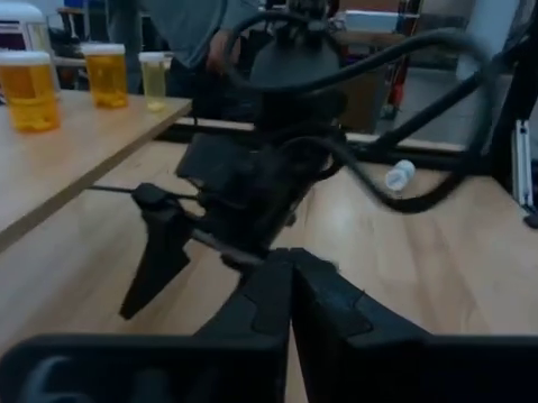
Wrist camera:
If the goal is to get the white bottle at (9, 18) farther from the photo's vertical midline, should I tap its left or right side?
=> right
Which way, right or left, should the robot turn its wrist to bring the yellow-orange vial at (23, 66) to the middle of the picture?
=> left
The yellow-orange vial never gets reached by a sideways scan starting at the image centre if the scan goes which way, right or left?
=> right
